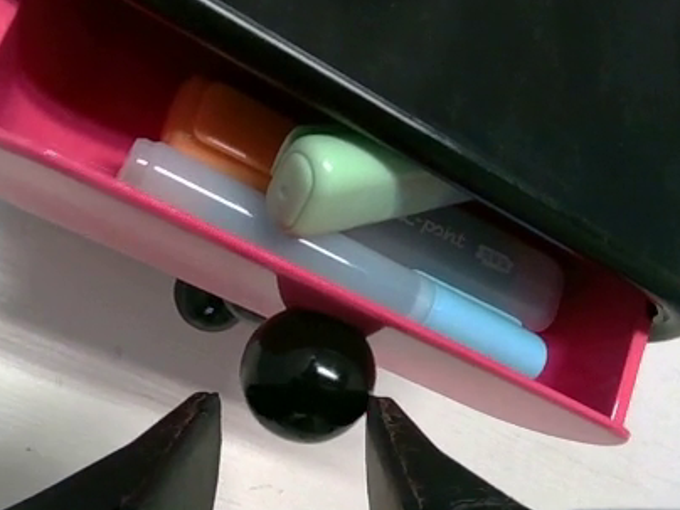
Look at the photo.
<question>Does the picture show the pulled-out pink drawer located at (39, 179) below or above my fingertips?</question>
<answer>Above</answer>
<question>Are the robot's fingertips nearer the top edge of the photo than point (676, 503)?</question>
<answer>Yes</answer>
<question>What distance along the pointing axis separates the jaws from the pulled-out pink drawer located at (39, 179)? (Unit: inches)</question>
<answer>0.8in</answer>
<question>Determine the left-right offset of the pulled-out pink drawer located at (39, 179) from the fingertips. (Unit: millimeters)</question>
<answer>Left 47mm</answer>
